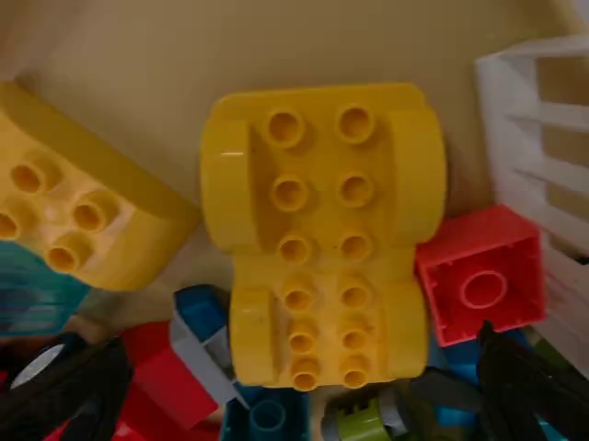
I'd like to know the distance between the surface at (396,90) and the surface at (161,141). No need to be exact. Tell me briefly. ~0.07 metres
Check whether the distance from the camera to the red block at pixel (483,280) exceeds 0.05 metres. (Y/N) Y
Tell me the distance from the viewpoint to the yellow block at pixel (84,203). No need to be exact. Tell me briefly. Somewhere near 0.09 metres.
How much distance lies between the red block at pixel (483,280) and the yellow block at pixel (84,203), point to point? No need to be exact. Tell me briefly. Around 0.11 metres.
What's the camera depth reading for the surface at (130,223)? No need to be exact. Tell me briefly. It's 0.10 metres away.
